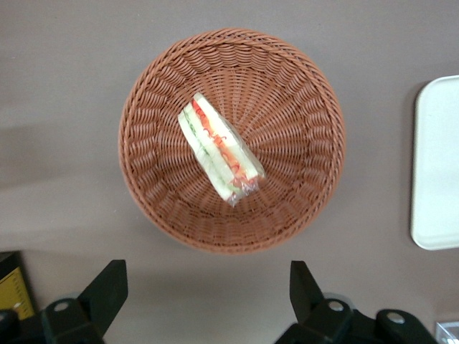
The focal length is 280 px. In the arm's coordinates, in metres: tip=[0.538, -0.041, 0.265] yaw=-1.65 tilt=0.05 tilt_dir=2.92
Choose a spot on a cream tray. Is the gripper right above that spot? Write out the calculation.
Cream tray: pixel (437, 164)
Where the gripper would land: (220, 197)
Offset right in the picture ≈ 0.324 m
Offset up in the picture ≈ 0.008 m
Picture right, in the arm's axes = (cos(yaw), sin(yaw)) = (cos(-1.65), sin(-1.65)) = (-0.079, -0.997)
Picture up, in the arm's axes = (-sin(yaw), cos(yaw)) = (0.997, -0.079)
Move = offset right × picture right + offset up × picture up = 0.324 × (-0.079, -0.997) + 0.008 × (0.997, -0.079) = (-0.018, -0.324) m
Target = tip + move = (0.538, -0.041) + (-0.018, -0.324) = (0.520, -0.365) m
Distance to move = √((-0.018)² + (-0.324)²) = 0.324 m
Lined up (within 0.02 m)? 0.324 ≥ 0.02, so no
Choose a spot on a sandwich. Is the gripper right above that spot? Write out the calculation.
Sandwich: pixel (219, 158)
Where the gripper would land: (220, 197)
Offset right in the picture ≈ -0.001 m
Offset up in the picture ≈ 0.038 m
Picture right, in the arm's axes = (cos(yaw), sin(yaw)) = (cos(-1.65), sin(-1.65)) = (-0.079, -0.997)
Picture up, in the arm's axes = (-sin(yaw), cos(yaw)) = (0.997, -0.079)
Move = offset right × picture right + offset up × picture up = -0.001 × (-0.079, -0.997) + 0.038 × (0.997, -0.079) = (0.038, -0.002) m
Target = tip + move = (0.538, -0.041) + (0.038, -0.002) = (0.576, -0.043) m
Distance to move = √(0.038² + (-0.002)²) = 0.038 m
Lined up (within 0.02 m)? 0.038 ≥ 0.02, so no
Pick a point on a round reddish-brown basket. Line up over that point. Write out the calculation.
Round reddish-brown basket: pixel (301, 193)
Where the gripper would land: (220, 197)
Offset right in the picture ≈ 0.113 m
Offset up in the picture ≈ -0.027 m
Picture right, in the arm's axes = (cos(yaw), sin(yaw)) = (cos(-1.65), sin(-1.65)) = (-0.079, -0.997)
Picture up, in the arm's axes = (-sin(yaw), cos(yaw)) = (0.997, -0.079)
Move = offset right × picture right + offset up × picture up = 0.113 × (-0.079, -0.997) + (-0.027) × (0.997, -0.079) = (-0.036, -0.111) m
Target = tip + move = (0.538, -0.041) + (-0.036, -0.111) = (0.502, -0.152) m
Distance to move = √((-0.036)² + (-0.111)²) = 0.117 m
Lined up to begin with (within 0.02 m)? 0.117 ≥ 0.02, so no
